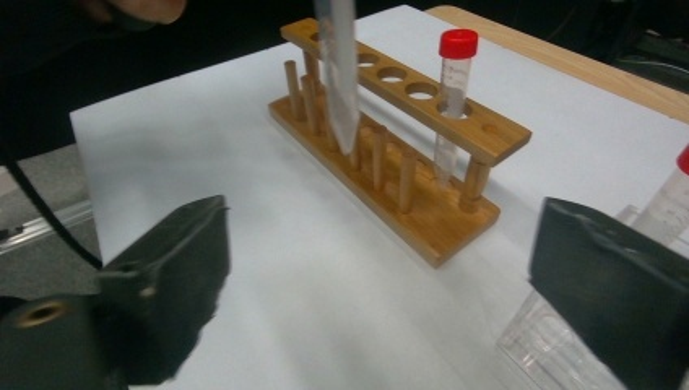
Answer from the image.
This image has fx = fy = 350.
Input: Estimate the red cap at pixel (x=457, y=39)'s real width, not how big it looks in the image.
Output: 0.8 inches
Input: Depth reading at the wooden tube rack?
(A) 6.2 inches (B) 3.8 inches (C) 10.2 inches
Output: (C)
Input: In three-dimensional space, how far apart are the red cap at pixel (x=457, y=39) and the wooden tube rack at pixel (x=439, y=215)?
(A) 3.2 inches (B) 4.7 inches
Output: (B)
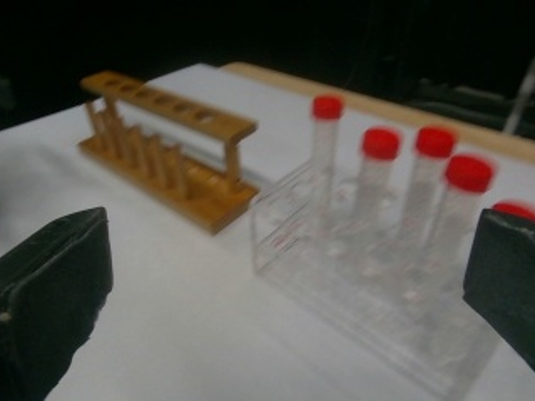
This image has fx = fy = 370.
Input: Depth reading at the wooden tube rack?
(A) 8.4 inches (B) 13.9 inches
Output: (B)
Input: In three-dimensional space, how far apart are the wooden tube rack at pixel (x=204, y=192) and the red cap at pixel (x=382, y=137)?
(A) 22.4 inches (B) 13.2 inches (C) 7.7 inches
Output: (C)
